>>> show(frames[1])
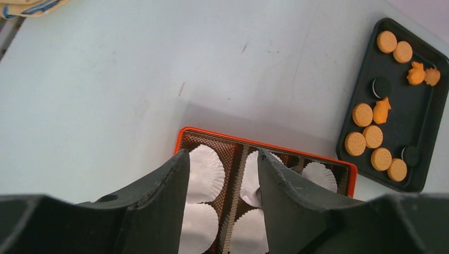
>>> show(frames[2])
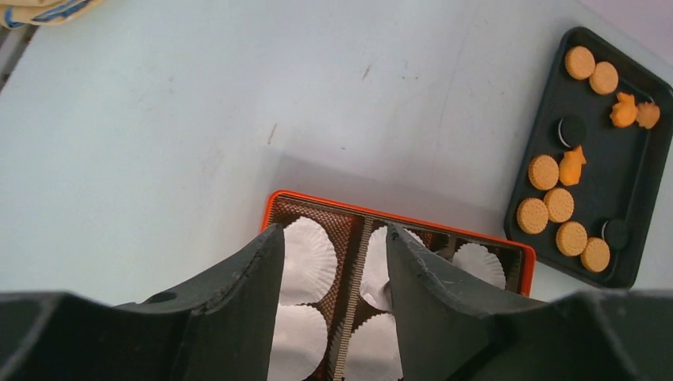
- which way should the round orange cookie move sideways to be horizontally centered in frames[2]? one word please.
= left
